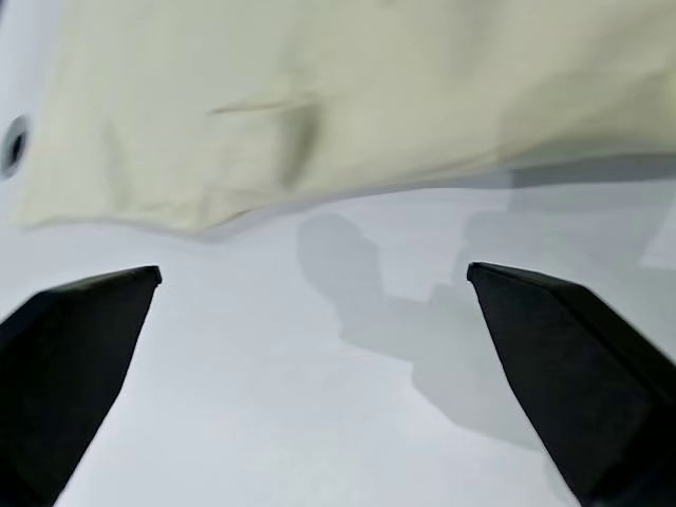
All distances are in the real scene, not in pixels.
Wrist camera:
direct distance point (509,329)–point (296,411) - 113 mm
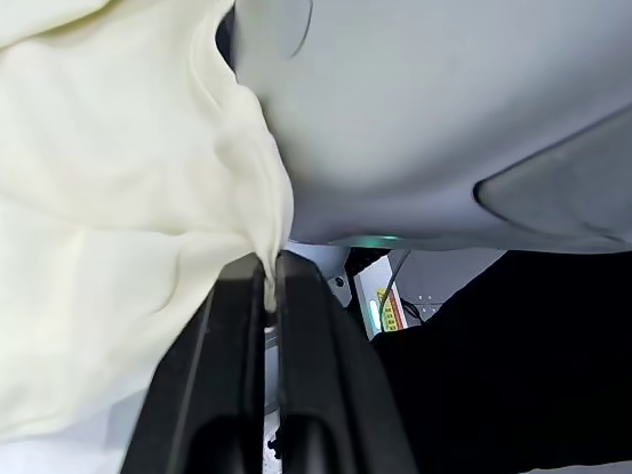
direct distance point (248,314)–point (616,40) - 87 mm
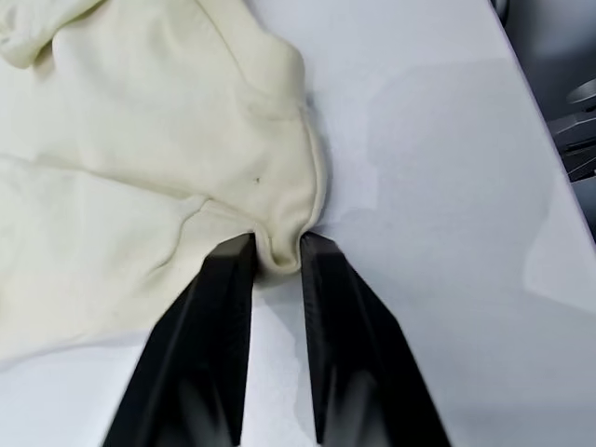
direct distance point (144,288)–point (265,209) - 59 mm
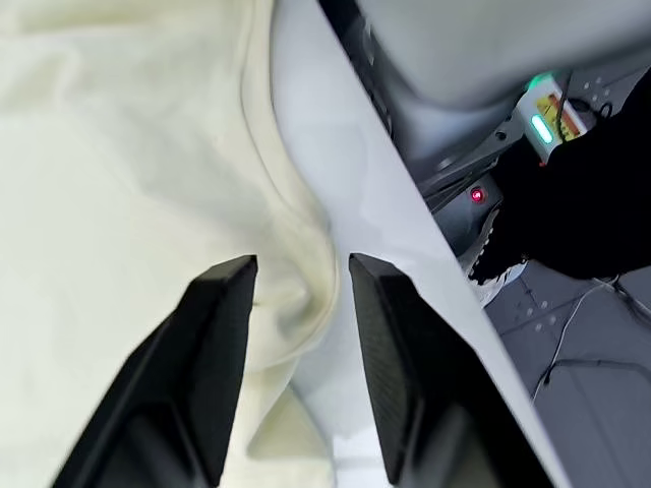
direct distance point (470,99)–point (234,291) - 185 mm
